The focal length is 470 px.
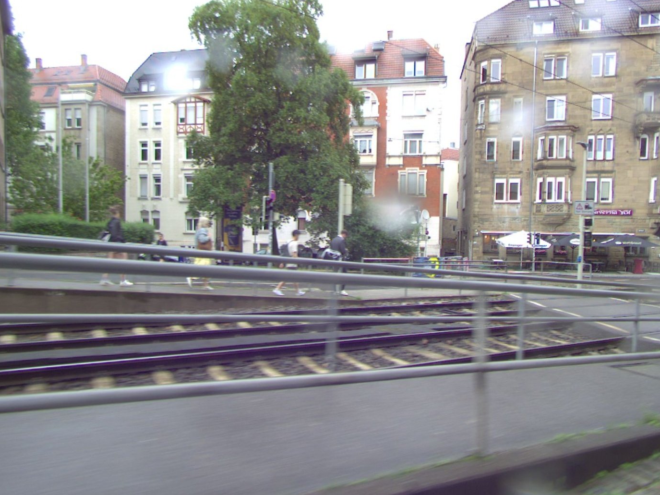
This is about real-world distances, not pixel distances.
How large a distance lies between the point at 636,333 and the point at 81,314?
9513 mm

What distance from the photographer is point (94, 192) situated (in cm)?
2756

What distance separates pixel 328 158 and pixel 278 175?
8.35ft

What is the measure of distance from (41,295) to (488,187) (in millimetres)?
39815

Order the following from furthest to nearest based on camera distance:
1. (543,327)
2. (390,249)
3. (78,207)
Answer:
1. (78,207)
2. (390,249)
3. (543,327)

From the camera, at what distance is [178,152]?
4743cm

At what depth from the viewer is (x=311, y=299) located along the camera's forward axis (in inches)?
456

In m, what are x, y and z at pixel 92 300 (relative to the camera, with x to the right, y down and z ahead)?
(-4.57, 0.98, 8.89)

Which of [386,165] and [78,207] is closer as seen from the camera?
[78,207]

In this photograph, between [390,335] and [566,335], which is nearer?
[390,335]

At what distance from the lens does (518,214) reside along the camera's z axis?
139ft

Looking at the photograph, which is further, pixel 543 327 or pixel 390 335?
pixel 543 327

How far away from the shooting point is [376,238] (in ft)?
78.8

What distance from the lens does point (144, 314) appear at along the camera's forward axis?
9.09m

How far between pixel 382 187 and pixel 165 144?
2256cm

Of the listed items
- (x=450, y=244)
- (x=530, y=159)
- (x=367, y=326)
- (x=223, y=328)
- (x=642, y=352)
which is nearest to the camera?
(x=642, y=352)

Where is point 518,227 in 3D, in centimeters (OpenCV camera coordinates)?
(1549, -161, 3977)

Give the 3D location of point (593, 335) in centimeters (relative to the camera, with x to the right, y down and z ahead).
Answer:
(456, 147, 839)

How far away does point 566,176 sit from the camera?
41.6 metres

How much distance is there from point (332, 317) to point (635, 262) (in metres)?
42.5

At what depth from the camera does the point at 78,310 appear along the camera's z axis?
874 centimetres

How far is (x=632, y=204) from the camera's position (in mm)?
40749

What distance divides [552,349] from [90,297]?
8166 mm
